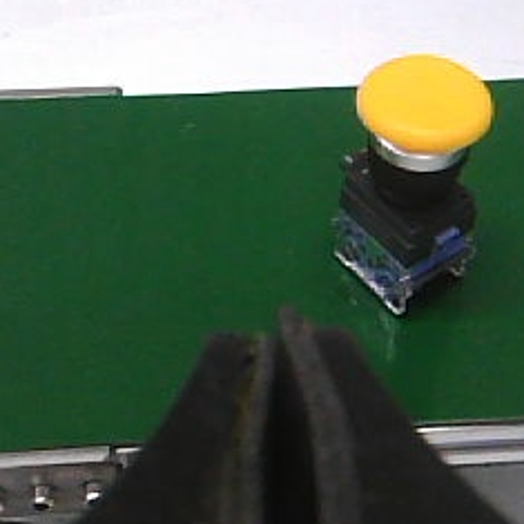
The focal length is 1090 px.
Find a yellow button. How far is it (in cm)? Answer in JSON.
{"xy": [418, 101], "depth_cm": 30.1}
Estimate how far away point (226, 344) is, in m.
0.111
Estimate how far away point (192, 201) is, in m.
0.377
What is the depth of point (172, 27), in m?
0.555
